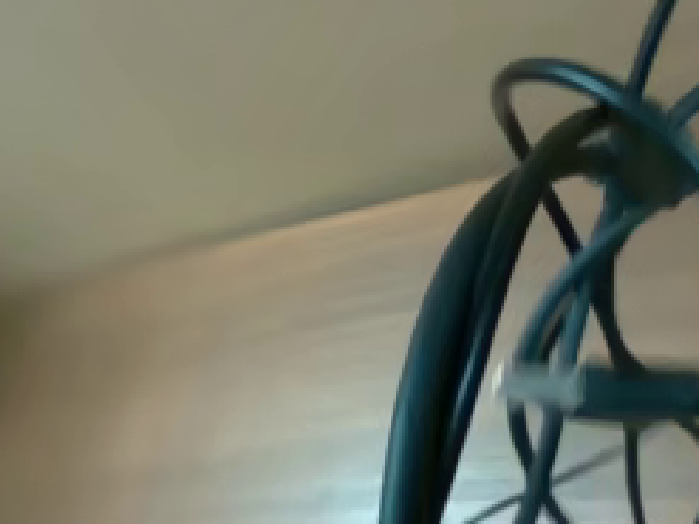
Question: in the picture how much farther away the surface at x=24, y=522 is than the surface at x=677, y=83
Reply in plain English.
Answer: Measured from the camera, the surface at x=24, y=522 sits behind the surface at x=677, y=83 by 24.8 centimetres.

Question: I'm trying to figure out if the surface at x=230, y=75 or the surface at x=55, y=372 is closer to the camera. Which? Reply in plain English.
Answer: For the surface at x=230, y=75 versus the surface at x=55, y=372, closer to the camera is the surface at x=230, y=75.

Question: Tell me how far into the scene the surface at x=604, y=511 sits, measured from the camera. Reply in plain English.
Answer: Looking through the camera, the surface at x=604, y=511 is about 48.2 centimetres away.

